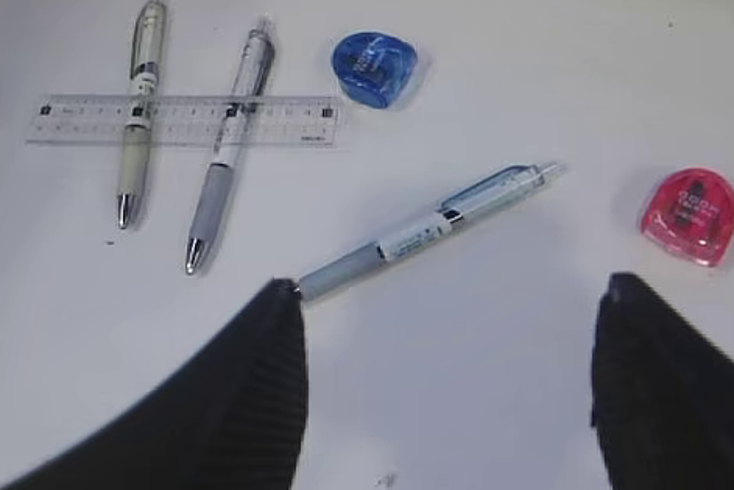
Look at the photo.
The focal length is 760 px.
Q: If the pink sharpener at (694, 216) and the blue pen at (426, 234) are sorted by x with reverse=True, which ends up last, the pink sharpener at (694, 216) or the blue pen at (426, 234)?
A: the blue pen
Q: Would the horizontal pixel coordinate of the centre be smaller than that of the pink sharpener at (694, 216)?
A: yes
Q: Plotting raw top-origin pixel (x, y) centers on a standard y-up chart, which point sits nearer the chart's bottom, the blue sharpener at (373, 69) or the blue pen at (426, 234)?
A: the blue sharpener
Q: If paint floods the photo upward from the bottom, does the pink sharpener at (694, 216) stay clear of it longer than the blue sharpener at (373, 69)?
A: no
